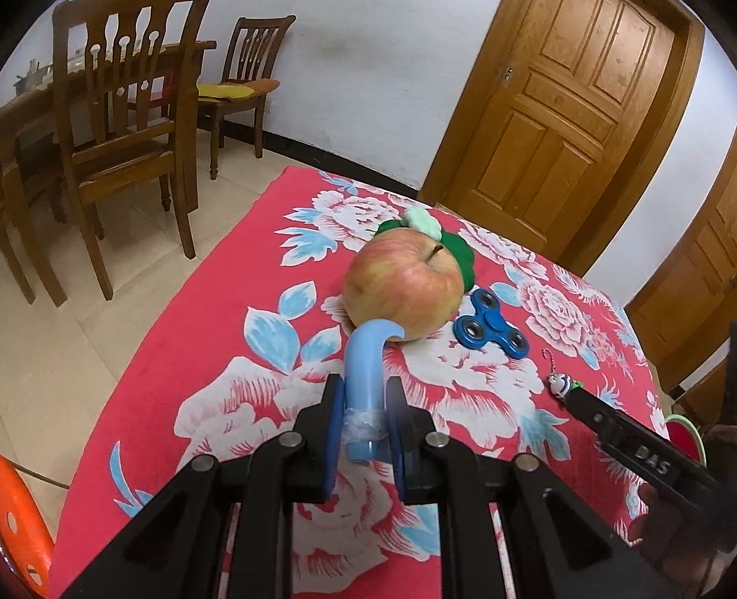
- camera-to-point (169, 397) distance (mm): 126
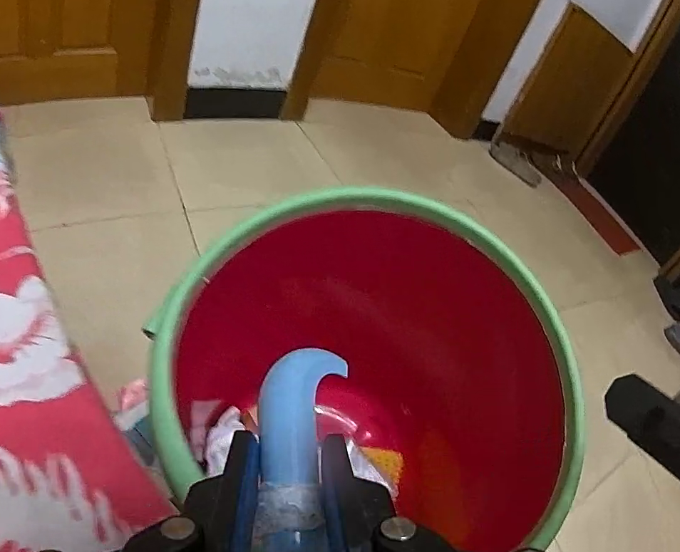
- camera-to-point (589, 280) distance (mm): 1513
